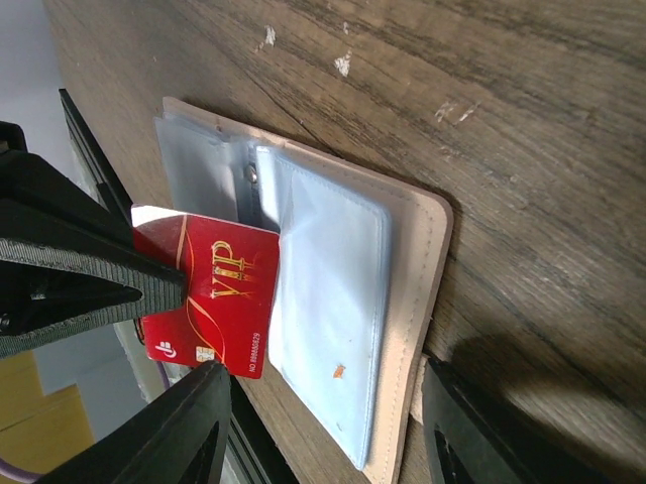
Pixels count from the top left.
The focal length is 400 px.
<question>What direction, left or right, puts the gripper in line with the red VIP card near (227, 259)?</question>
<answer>Pretty sure it's left.</answer>
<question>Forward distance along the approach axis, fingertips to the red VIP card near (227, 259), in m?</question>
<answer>0.056 metres along the approach axis.</answer>
